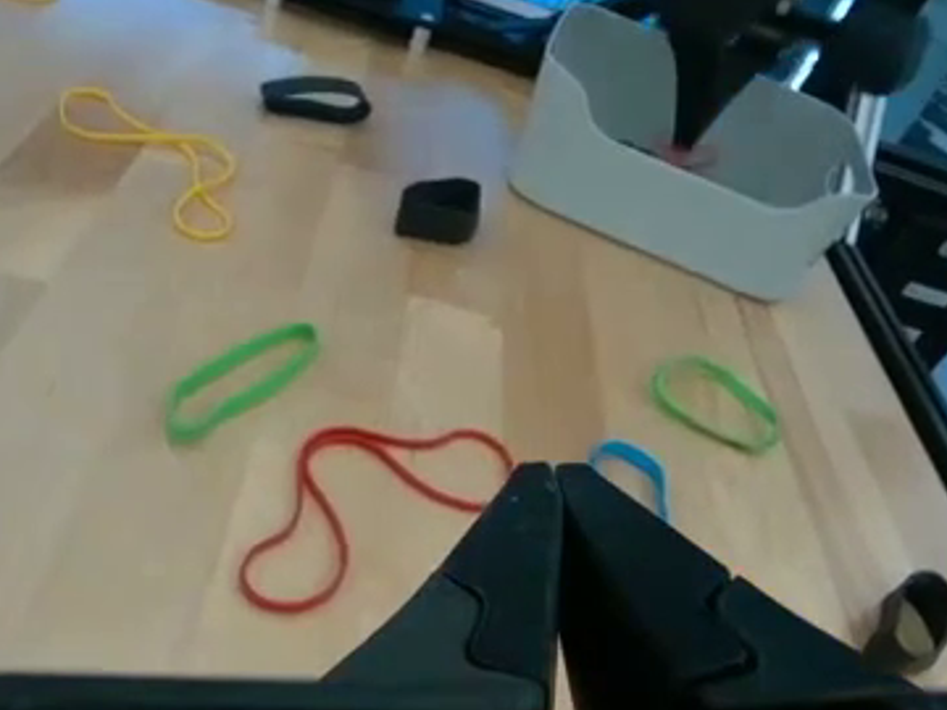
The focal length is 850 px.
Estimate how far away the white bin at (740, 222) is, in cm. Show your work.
Physical span ~ 18.2 cm
Edge pixels: (536, 91), (847, 227)
Apparent span = sqrt((847 - 536)**2 + (227 - 91)**2) = 339 px
Depth = focal length * physical span / apparent span = 850 * 18.2 / 339 = 45.6 cm
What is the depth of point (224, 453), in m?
0.297
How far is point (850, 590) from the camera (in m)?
0.343
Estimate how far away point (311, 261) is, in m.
0.392
